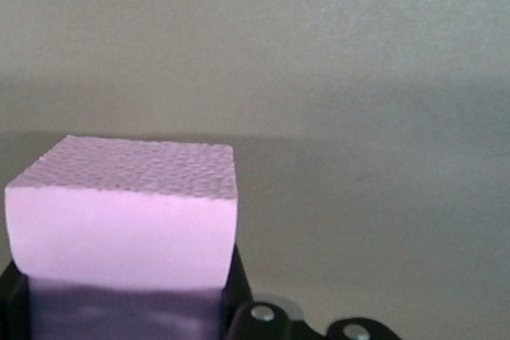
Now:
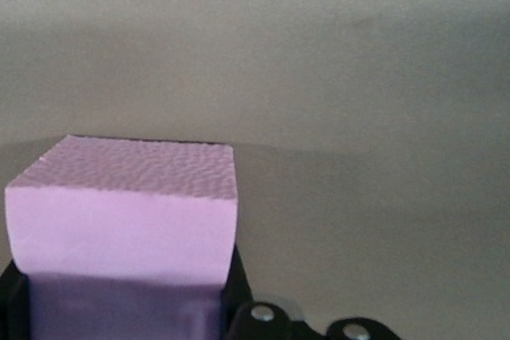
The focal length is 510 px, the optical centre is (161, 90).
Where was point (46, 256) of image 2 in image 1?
moved
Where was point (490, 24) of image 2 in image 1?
[451, 183]
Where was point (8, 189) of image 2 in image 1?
moved
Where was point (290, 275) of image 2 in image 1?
out of view
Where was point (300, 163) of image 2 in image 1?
[317, 279]
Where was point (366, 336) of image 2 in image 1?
on the gripper
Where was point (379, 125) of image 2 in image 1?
[374, 252]
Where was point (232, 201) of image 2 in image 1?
moved
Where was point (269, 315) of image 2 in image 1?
on the gripper
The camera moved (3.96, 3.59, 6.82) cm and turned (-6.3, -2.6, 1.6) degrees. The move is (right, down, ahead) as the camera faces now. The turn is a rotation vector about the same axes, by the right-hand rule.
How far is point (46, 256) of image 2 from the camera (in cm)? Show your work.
In image 1: it moved, so can't triangulate
Estimated depth ≈ 13.1 cm
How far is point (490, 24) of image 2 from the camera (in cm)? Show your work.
In image 1: (451, 183)
Lens distortion: small
Without the rotation = (451, 183) rotated by (6.3, 2.6, -1.6) degrees = (480, 119)
Disparity in y = 119 − 24 = 95 px
Pixels from centre = 119 − 90 = 29 px
Depth = (focal length × move down − pixels from centre × move ahead) / disparity = (510 × 3.59 − 29 × 6.82) / 95 = (1830.9 − 197.78) / 95 = 1633.12 / 95 = 17.2 cm
